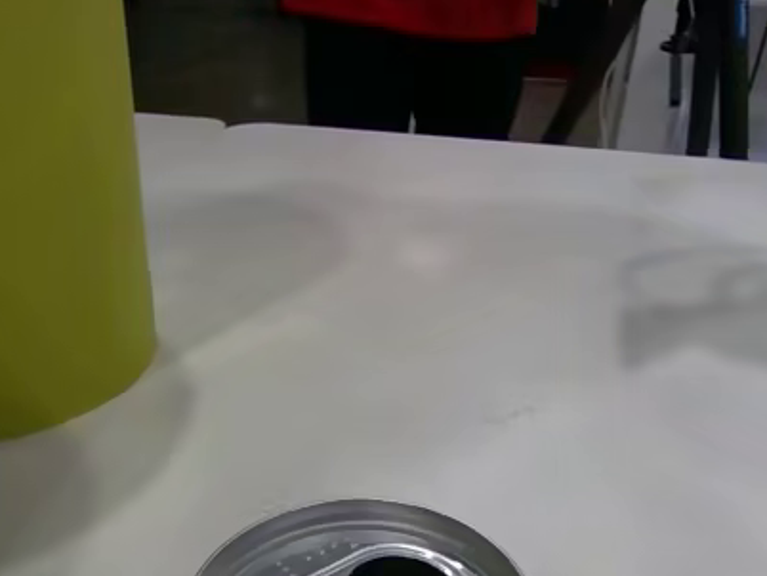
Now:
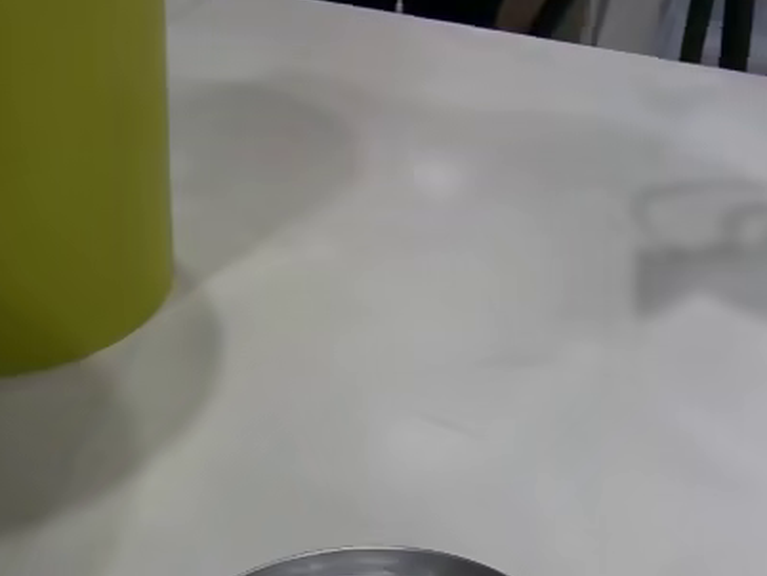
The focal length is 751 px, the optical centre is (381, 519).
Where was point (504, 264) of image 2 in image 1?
[488, 328]
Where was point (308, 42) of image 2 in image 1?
[311, 158]
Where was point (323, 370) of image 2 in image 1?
[294, 429]
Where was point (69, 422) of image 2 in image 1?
[32, 483]
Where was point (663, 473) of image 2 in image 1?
[650, 515]
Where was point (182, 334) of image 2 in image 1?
[157, 401]
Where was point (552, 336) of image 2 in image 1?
[534, 390]
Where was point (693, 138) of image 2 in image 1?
[684, 214]
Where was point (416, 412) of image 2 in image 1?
[387, 464]
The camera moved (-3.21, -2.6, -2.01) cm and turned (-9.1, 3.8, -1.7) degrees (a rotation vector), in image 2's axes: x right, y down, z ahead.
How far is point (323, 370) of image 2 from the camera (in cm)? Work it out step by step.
In image 1: (294, 429)
Lens distortion: small
Without the rotation = (294, 429) rotated by (9.1, -3.8, 1.7) degrees = (244, 300)
Disparity in x = 244 - 323 = -79 px
Pixels from centre = 244 - 381 = -137 px
Depth = (focal length * move right - pixels from centre * move ahead) / disparity = (751 * (-3.21) - (-137) * (-2.01)) / (-79) = (-2410.71 - 275.37) / (-79) = -2686.08 / (-79) = 34.0 cm
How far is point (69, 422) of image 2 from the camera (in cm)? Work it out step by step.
In image 1: (32, 483)
Lens distortion: small
Without the rotation = (32, 483) rotated by (9.1, -3.8, 1.7) degrees = (-36, 346)
Disparity in x = -36 - 69 = -105 px
Pixels from centre = -36 - 381 = -417 px
Depth = (focal length * move right - pixels from centre * move ahead) / disparity = (751 * (-3.21) - (-417) * (-2.01)) / (-105) = (-2410.71 - 838.17) / (-105) = -3248.88 / (-105) = 30.9 cm
